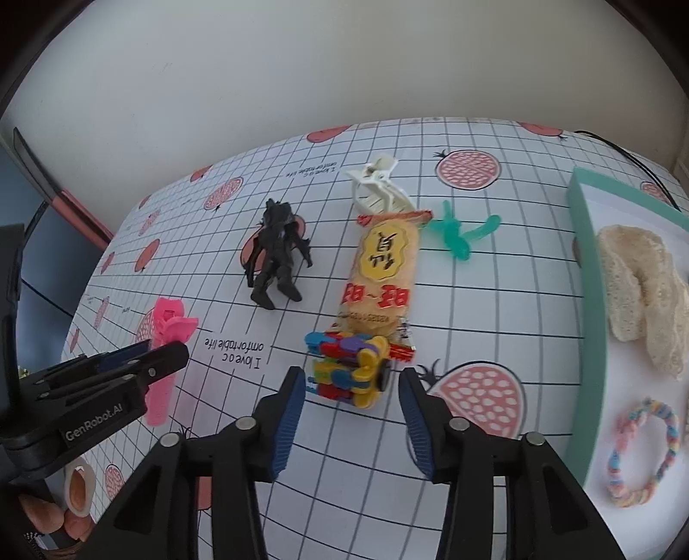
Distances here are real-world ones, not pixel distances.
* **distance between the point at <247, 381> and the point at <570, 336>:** 22 centimetres
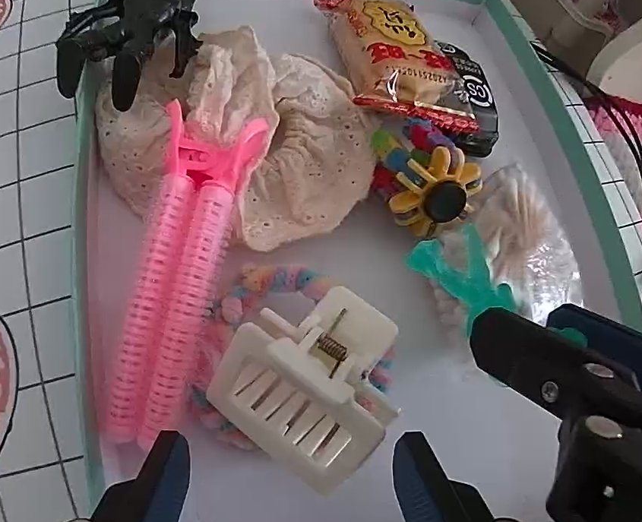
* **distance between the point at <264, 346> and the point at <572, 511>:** 9 centimetres
